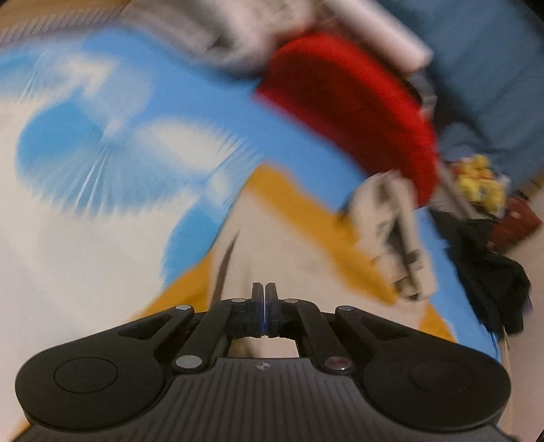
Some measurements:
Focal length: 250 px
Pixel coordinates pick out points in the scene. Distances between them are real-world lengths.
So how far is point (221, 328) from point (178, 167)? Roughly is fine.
29 centimeters

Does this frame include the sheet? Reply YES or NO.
YES

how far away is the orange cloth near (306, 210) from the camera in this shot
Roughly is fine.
36 centimeters

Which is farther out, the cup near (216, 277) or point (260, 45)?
I can't spot any cup.

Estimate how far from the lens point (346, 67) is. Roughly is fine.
47 centimeters

